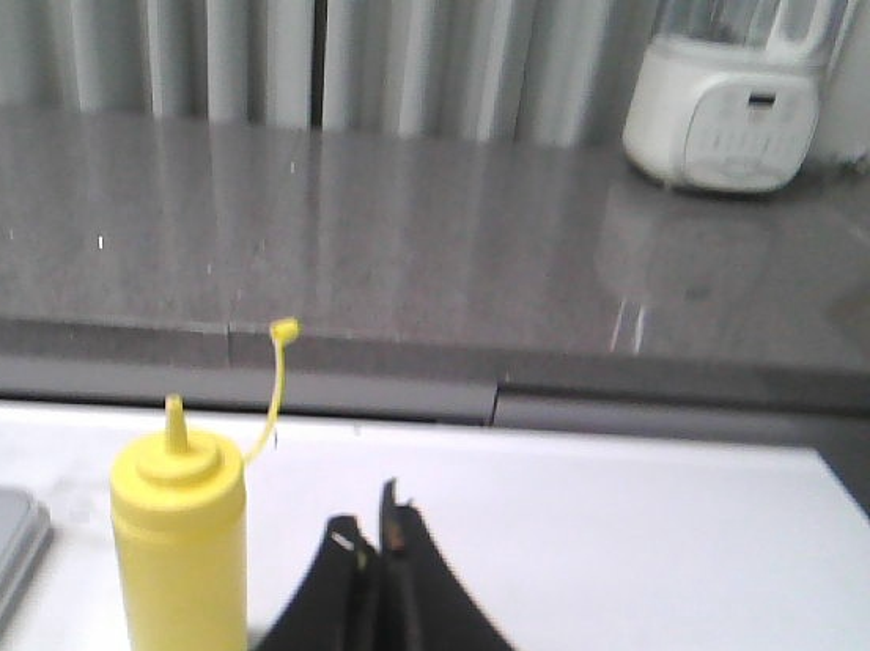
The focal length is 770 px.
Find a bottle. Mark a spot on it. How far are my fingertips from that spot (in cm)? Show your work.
Where the fingertips would meet: at (381, 571), depth ≈ 11.7 cm
Bottle: at (180, 499), depth ≈ 34.4 cm
Forward = object depth − fingertip depth = 34.4 − 11.7 = 22.7 cm
Right of the fingertips ≈ -8.3 cm
Down from the fingertips ≈ 3.0 cm
Straight-line distance = √(forward² + right² + down²) = √(22.7² + (-8.3)² + 3.0²) = 24.4 cm
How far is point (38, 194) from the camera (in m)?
0.827
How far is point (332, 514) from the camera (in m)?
0.571
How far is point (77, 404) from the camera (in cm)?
66.4
